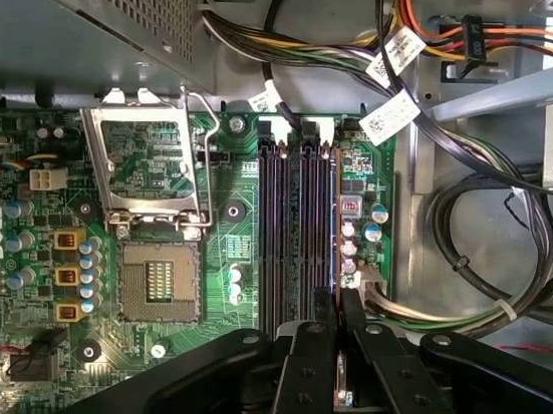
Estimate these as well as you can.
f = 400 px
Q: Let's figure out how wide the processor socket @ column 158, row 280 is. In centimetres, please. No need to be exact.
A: Probably around 4 centimetres.
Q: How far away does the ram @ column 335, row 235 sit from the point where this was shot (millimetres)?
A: Estimated at 193 millimetres.
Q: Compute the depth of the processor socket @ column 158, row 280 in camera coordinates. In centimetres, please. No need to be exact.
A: 20 centimetres, roughly.
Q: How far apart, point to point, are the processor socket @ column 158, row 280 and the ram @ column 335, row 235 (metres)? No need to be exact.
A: Approximately 0.09 metres.
